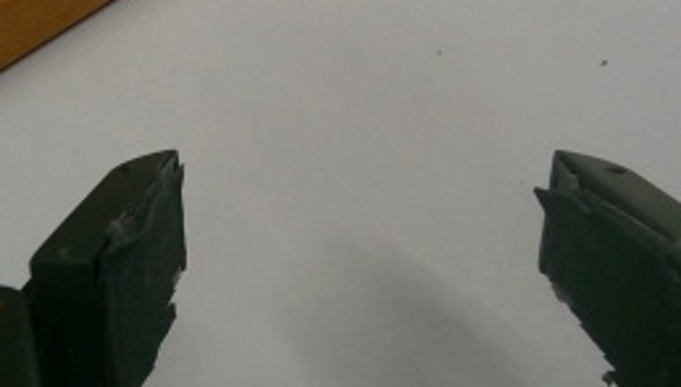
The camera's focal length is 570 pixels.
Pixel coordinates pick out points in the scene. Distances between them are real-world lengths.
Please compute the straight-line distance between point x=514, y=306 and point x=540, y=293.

approx. 0.7 cm

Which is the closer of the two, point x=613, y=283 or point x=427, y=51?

point x=613, y=283

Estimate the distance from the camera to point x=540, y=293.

approx. 13.7 cm

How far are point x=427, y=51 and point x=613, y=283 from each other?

approx. 10.8 cm

